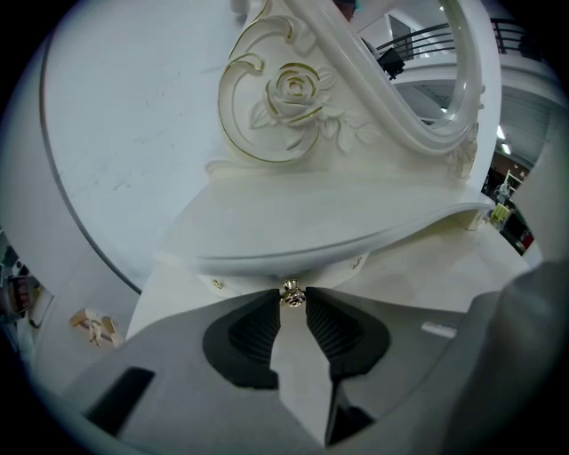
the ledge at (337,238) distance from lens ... 78 millimeters
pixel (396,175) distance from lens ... 183 millimeters
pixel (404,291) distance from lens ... 126 millimeters
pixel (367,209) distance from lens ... 104 millimeters
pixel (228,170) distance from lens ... 156 millimeters
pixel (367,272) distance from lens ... 155 millimeters
